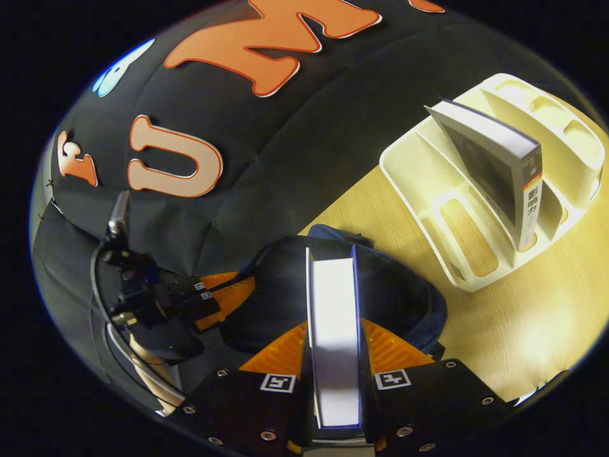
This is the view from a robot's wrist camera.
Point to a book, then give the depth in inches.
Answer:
(x=333, y=330), 4.6 inches
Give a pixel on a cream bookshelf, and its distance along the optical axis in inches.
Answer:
(x=446, y=209), 12.9 inches
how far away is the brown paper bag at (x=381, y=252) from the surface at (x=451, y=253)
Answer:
brown paper bag not visible
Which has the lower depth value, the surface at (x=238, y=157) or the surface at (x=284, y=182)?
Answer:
the surface at (x=238, y=157)
